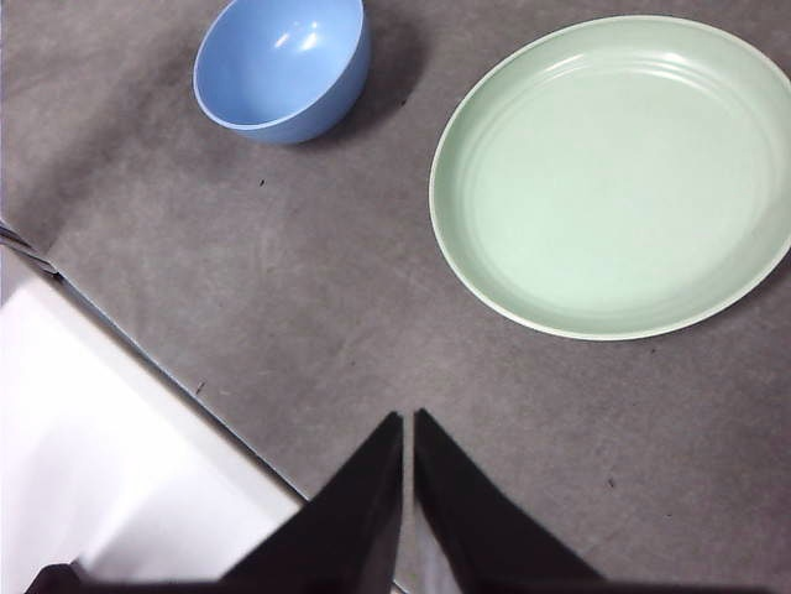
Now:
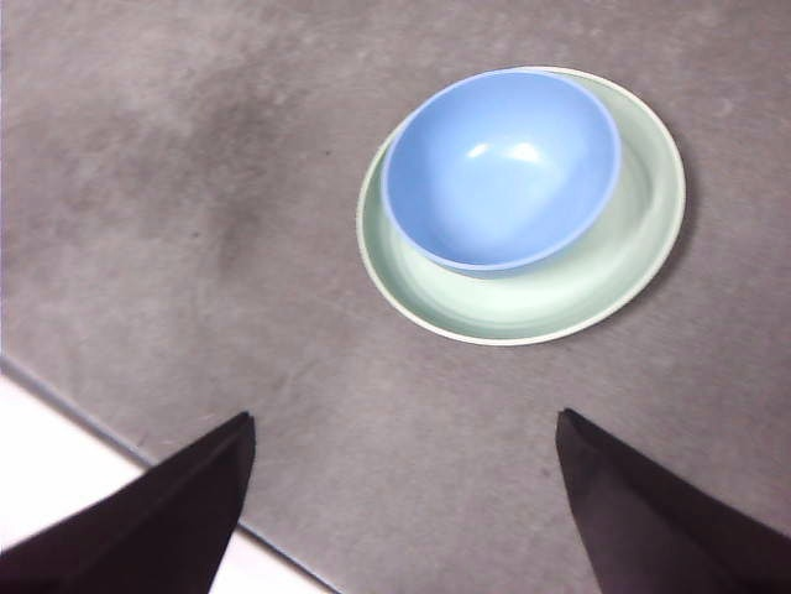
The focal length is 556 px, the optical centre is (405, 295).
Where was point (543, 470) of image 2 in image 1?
[607, 478]
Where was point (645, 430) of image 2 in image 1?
[731, 450]
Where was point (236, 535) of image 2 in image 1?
[284, 494]
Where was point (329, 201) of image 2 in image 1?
[402, 157]
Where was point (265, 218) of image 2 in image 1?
[333, 170]
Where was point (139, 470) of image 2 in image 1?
[195, 417]
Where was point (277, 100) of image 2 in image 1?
hidden
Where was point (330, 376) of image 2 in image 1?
[388, 347]
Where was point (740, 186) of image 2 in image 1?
out of view
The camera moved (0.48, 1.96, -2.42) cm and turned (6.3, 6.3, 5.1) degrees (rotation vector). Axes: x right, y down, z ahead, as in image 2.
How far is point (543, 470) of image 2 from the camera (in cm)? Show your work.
Match in image 1: (607, 478)
Lens distortion: small
Corrected for the turn = (607, 478) rotated by (-6.3, -6.3, -5.1) degrees = (565, 524)
Parallax in y = 524 - 470 = 54 px
Pixels from centre = 524 - 295 = 229 px
Depth = (focal length * move down - pixels from centre * move ahead) / parallax = (556 * 1.96 - 229 * (-2.42)) / 54 = (1089.76 - (-554.18)) / 54 = 1643.94 / 54 = 30.4 cm
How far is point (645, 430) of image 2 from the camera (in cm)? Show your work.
Match in image 1: (731, 450)
Lens distortion: small
Corrected for the turn = (731, 450) rotated by (-6.3, -6.3, -5.1) degrees = (677, 480)
Parallax in y = 480 - 430 = 50 px
Pixels from centre = 480 - 295 = 185 px
Depth = (focal length * move down - pixels from centre * move ahead) / parallax = (556 * 1.96 - 185 * (-2.42)) / 50 = (1089.76 - (-447.7)) / 50 = 1537.46 / 50 = 30.7 cm
